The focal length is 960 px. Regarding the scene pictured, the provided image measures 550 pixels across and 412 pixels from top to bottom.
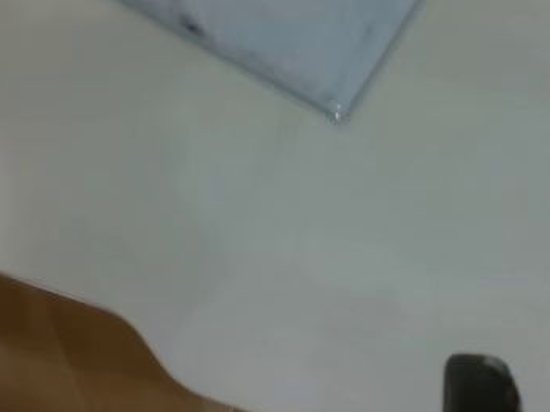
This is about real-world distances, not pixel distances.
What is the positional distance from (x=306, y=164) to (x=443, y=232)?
0.082 metres

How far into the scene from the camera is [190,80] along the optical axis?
538mm

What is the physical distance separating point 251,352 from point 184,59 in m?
0.168

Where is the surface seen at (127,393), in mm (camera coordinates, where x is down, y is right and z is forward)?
(261, -205, 1373)

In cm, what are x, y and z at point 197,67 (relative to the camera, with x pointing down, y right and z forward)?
(-7.8, -4.4, 53.9)

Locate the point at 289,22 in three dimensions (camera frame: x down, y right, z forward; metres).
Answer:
(-0.104, 0.008, 0.543)

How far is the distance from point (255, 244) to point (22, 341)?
97.0cm

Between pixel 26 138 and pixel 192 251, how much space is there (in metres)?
0.113

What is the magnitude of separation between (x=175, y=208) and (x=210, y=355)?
0.264ft

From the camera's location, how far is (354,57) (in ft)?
1.756

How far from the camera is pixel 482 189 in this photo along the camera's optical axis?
1.683 feet

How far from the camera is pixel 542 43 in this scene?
20.95 inches

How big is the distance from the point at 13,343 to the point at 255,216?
975 mm

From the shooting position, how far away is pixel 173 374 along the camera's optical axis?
499 mm

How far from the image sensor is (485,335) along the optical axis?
49.4 cm

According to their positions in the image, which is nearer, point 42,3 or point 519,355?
point 519,355

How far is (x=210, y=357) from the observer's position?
50.0cm

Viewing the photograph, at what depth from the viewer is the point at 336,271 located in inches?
19.93

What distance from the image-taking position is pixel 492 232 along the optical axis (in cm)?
50.7
